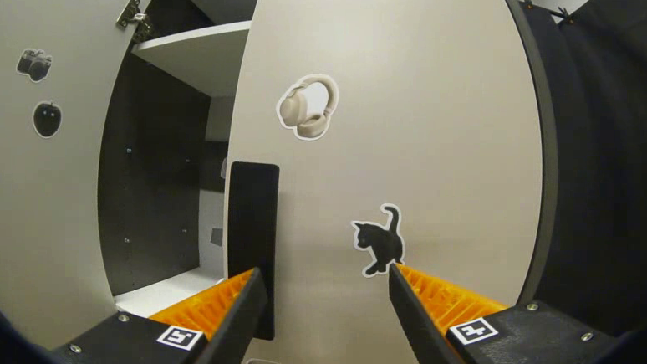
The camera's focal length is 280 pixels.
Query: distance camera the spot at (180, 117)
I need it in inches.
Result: approximately 17.6 inches
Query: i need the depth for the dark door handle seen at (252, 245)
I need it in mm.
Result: approximately 163 millimetres
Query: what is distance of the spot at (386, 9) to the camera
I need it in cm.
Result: approximately 18.2 centimetres
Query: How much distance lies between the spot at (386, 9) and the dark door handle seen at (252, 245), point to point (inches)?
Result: approximately 9.3 inches
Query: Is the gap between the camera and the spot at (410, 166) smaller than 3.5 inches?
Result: no
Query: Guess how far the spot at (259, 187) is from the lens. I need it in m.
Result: approximately 0.163 metres
